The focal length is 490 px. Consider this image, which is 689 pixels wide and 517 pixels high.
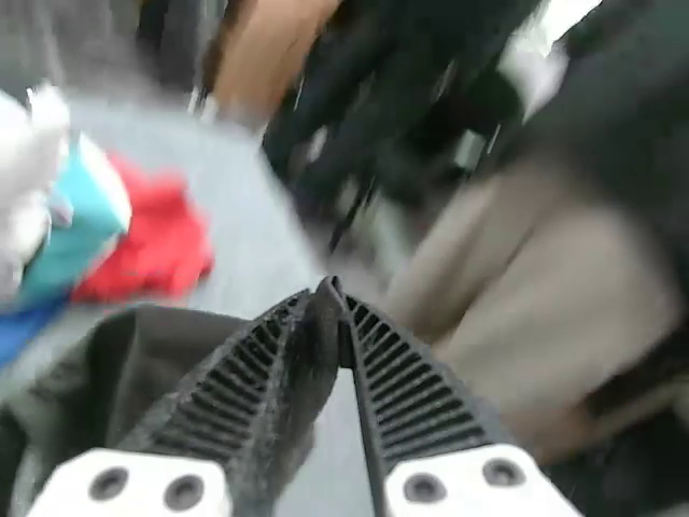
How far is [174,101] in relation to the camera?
2.154 meters

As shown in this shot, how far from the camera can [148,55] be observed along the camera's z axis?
7.565 feet

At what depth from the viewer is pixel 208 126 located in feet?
2.535

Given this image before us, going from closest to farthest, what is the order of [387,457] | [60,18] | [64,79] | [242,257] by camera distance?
[387,457], [242,257], [64,79], [60,18]

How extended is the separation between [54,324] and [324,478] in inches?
10.91

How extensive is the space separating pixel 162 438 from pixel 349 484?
0.438 meters

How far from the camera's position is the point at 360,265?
74.81 inches

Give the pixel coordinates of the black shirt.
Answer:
(118, 367)

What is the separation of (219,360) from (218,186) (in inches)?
23.70

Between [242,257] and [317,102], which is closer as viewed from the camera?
[242,257]

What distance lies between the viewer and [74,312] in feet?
1.401

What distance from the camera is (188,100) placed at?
2231 mm

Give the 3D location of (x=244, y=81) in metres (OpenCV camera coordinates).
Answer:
(-0.408, -0.743, 2.139)

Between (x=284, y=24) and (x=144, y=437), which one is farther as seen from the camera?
(x=284, y=24)

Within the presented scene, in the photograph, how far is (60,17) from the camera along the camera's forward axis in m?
2.088

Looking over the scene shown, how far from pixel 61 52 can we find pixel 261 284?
1.862 metres

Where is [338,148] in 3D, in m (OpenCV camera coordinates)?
(0.001, -0.330, 1.560)

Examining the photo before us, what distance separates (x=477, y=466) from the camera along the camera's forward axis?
7.6cm
